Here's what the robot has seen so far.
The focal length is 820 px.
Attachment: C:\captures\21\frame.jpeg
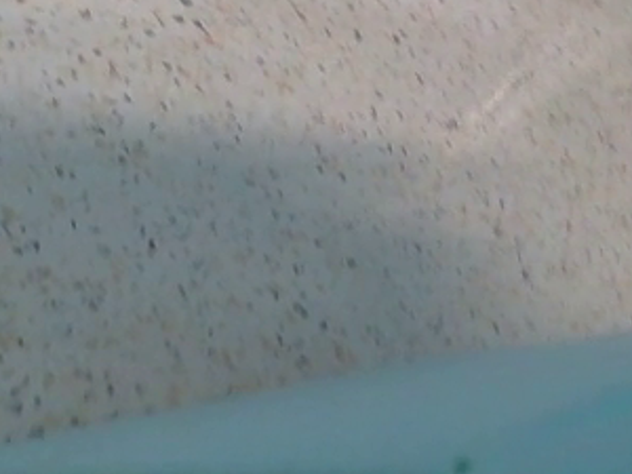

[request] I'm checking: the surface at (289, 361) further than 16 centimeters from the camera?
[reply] yep
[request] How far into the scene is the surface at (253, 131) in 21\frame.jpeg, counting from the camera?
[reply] Maybe 24.7 centimeters.
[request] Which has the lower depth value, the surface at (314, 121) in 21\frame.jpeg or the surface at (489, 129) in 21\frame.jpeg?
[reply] The surface at (314, 121) in 21\frame.jpeg, it seems.
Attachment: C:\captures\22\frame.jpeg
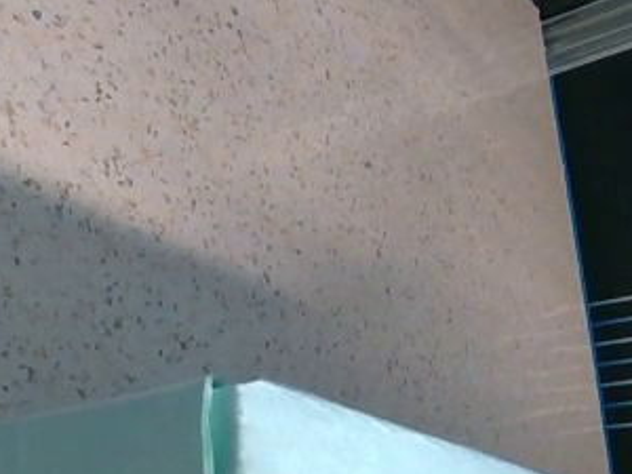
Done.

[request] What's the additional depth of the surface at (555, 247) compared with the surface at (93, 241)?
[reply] Estimated 45.7 centimeters.
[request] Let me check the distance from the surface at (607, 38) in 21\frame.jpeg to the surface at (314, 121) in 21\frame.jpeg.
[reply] My estimate is 22.8 centimeters.
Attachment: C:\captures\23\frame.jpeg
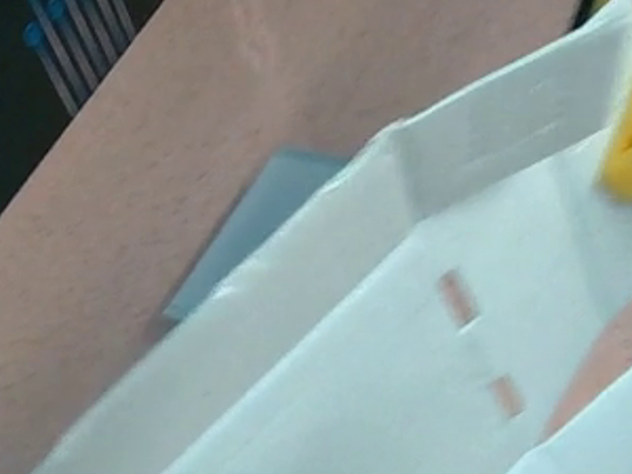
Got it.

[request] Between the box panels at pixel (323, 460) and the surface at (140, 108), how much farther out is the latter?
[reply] Something like 52.5 centimeters.
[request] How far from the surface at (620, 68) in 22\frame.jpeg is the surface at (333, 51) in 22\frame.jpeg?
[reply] Just about 51.1 centimeters.
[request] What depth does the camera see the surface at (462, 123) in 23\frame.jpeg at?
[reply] Looks like 17.0 centimeters.
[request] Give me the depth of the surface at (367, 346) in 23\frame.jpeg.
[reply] Looks like 19.2 centimeters.
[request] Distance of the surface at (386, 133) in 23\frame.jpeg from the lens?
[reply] 16.5 centimeters or so.
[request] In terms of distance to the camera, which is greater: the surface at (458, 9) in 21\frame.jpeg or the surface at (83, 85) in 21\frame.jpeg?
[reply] The surface at (458, 9) in 21\frame.jpeg, I'd say.
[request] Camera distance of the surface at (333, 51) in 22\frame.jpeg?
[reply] Roughly 39.9 centimeters.
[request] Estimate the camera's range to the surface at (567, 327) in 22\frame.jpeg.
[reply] That's 66.3 centimeters.
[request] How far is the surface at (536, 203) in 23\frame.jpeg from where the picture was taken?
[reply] Its depth is about 21.9 centimeters.
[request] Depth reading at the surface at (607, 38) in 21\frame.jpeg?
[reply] Approximately 43.6 centimeters.
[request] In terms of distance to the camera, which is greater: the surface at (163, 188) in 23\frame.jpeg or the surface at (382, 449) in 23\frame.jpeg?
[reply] The more distant is the surface at (163, 188) in 23\frame.jpeg.
